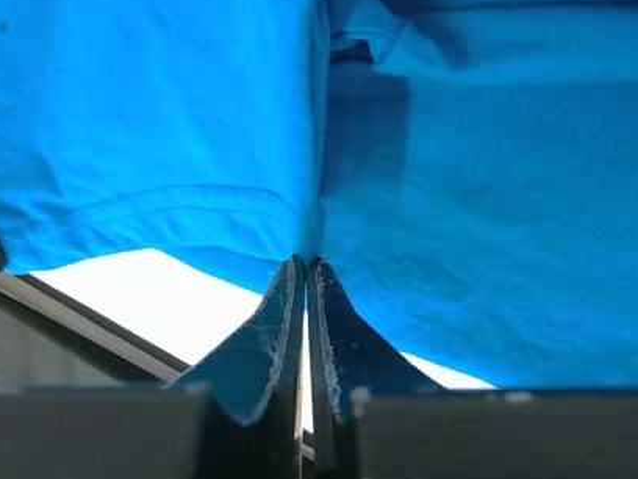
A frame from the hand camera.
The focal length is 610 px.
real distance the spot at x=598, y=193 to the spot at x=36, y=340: 0.284 meters
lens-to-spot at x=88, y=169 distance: 0.197 meters
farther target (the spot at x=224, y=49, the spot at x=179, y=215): the spot at x=179, y=215
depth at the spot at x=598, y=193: 0.128 meters
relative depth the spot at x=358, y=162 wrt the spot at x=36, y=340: -0.160 meters
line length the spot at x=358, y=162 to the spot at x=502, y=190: 0.037 meters
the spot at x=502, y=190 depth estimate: 0.140 meters
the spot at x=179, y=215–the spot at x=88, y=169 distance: 0.037 meters
